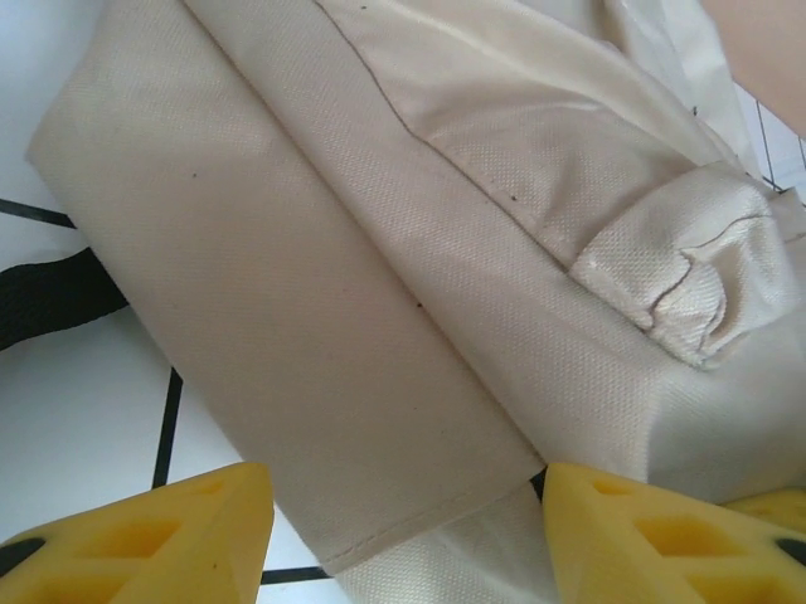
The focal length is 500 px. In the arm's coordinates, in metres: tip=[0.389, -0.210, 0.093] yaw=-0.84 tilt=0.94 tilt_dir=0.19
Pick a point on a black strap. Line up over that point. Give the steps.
Black strap: at (52, 296)
Where the gripper would land: (355, 482)
Offset right in the image ≈ -0.064 m
Offset up in the image ≈ 0.047 m
Image right, in the arm's axes = (cos(yaw), sin(yaw)) = (cos(-0.84), sin(-0.84)) = (0.667, -0.745)
Image up, in the arm's axes = (-sin(yaw), cos(yaw)) = (0.745, 0.667)
Move = offset right × image right + offset up × image up = -0.064 × (0.667, -0.745) + 0.047 × (0.745, 0.667) = (-0.008, 0.079) m
Target = tip + move = (0.389, -0.210) + (-0.008, 0.079) = (0.381, -0.131) m
Length of the move = √((-0.008)² + 0.079²) = 0.079 m
Lined up before moving (within 0.02 m)? 0.079 ≥ 0.02, so no
